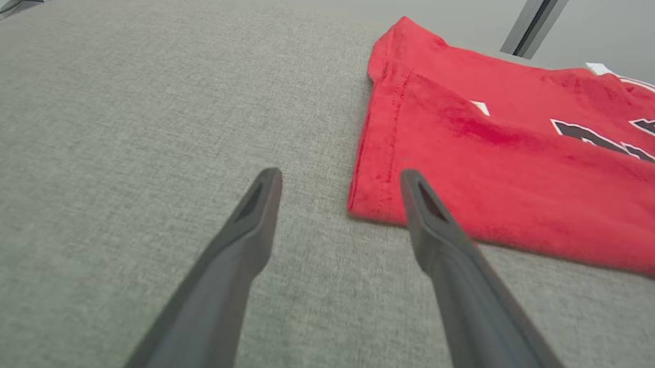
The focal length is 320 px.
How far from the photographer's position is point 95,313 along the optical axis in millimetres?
118

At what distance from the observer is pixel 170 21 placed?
26.9 cm

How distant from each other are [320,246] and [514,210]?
9.6 centimetres

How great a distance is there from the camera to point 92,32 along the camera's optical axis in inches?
9.55

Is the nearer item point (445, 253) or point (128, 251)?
point (445, 253)

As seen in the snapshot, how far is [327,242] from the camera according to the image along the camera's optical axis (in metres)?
0.143

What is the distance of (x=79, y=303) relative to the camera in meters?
0.119

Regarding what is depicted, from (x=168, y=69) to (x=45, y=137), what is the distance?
0.081 m

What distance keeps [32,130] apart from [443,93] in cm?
22.7

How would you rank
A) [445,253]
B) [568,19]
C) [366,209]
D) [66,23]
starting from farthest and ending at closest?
[568,19] > [66,23] > [366,209] > [445,253]

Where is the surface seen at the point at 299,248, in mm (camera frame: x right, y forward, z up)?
(-11, 140, -27)

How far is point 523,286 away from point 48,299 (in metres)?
0.186

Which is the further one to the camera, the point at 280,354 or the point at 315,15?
the point at 315,15

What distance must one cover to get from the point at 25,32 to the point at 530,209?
361mm

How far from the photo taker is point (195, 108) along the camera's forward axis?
0.189m

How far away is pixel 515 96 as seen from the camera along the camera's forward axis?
249 mm

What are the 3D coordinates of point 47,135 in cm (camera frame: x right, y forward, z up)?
(-14.0, 16.5, 2.4)

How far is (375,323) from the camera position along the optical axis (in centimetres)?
12.5

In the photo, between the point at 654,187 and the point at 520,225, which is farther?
the point at 654,187

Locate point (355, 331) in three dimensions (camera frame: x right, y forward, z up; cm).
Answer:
(1.1, 12.3, -5.4)

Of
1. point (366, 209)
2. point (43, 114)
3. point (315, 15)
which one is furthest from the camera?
point (315, 15)

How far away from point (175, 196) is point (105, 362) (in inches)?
2.57

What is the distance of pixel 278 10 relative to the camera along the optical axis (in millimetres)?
320
